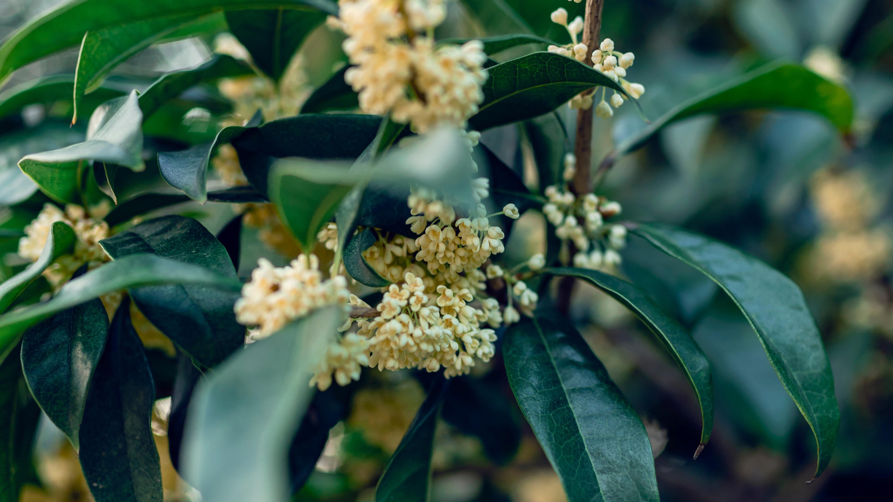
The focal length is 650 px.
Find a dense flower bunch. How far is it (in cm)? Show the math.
Location: (585, 222)
Edges: (564, 156), (614, 266)
Apparent size = √((614 − 564)² + (266 − 156)²) = 121 px
True size ≈ 3.2 cm
Depth = focal length × true size ÷ apparent size = 650 × 3.2 ÷ 121 = 17.2 cm
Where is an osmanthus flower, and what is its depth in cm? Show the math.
Location: (82, 245)
Edges: (20, 255), (108, 225)
Apparent size = √((108 − 20)² + (255 − 225)²) = 93 px
True size ≈ 2.3 cm
Depth = focal length × true size ÷ apparent size = 650 × 2.3 ÷ 93 = 16.1 cm
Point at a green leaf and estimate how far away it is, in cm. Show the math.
Location: (769, 323)
Edges: (667, 225), (838, 422)
Apparent size = √((838 − 667)² + (422 − 225)²) = 261 px
True size ≈ 6.5 cm
Depth = focal length × true size ÷ apparent size = 650 × 6.5 ÷ 261 = 16.2 cm
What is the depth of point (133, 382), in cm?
15.5
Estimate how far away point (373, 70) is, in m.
0.11
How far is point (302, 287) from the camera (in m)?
0.11
